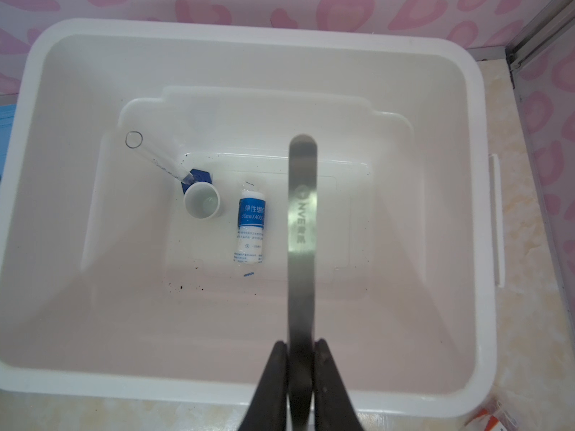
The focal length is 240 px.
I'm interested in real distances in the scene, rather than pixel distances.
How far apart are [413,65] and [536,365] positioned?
0.383m

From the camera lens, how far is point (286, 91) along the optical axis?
22.1 cm

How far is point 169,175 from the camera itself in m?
0.328

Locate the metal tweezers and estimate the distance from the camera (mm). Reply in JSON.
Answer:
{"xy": [301, 223], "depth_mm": 73}

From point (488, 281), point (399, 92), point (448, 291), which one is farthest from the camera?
point (399, 92)

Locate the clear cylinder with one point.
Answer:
(159, 160)

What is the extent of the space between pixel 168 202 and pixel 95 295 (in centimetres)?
13.4

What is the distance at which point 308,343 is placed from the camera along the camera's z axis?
2.98 inches

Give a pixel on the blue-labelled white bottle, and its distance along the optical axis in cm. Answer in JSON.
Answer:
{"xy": [251, 227], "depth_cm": 29.8}

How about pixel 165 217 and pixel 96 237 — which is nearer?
pixel 96 237

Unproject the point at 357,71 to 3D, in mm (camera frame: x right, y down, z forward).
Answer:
(56, -108, 192)

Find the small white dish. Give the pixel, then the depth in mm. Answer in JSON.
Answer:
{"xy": [202, 203], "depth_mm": 320}

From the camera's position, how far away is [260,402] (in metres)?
0.065

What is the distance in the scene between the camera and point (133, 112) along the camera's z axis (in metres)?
0.252

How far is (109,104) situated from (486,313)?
339 mm

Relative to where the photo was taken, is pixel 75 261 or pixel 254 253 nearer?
pixel 75 261

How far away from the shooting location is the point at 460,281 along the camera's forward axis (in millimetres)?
163

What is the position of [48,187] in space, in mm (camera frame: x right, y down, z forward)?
(-176, -19, 187)

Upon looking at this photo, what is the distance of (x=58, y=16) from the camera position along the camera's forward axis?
0.290 metres

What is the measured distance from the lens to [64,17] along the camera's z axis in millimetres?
290

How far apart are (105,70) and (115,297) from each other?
0.632ft
